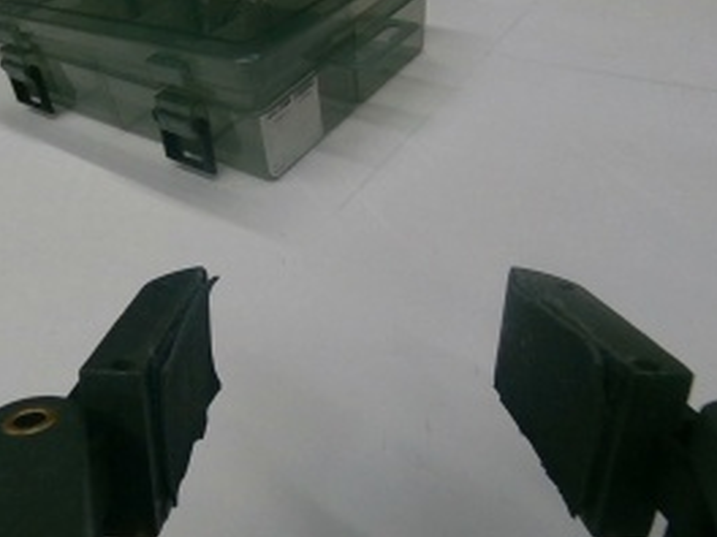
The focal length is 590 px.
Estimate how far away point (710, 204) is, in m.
0.20
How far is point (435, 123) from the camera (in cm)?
25.3
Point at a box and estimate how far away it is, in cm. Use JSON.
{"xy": [210, 55], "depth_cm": 20.8}
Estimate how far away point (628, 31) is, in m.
0.29
